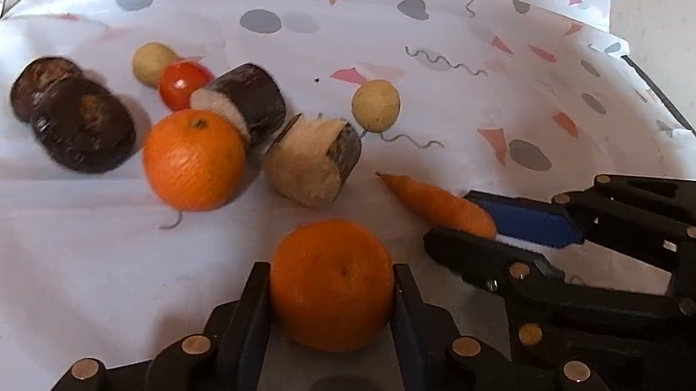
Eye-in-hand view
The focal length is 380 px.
Is the orange seen at 330,268 narrow enough to fit between the fingers when they open to 0.6 inches? (yes/no) -> no
The patterned cloth seen at 30,266 stays where it is. Does the orange seen at 330,268 need to be moved left or right to reach it? -> left
